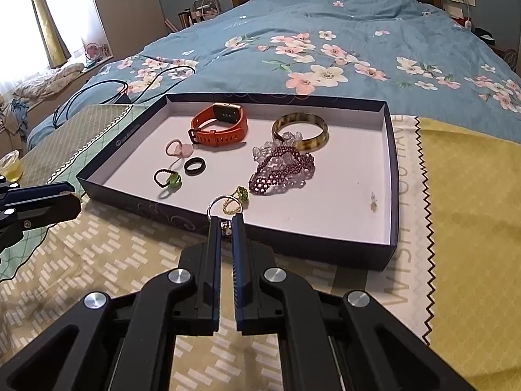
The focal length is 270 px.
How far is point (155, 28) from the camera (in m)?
2.653
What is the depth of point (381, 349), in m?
0.045
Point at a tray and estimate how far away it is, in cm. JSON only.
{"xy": [330, 219], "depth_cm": 19.6}
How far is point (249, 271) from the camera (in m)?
0.083
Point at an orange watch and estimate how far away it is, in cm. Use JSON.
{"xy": [233, 114], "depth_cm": 32.4}
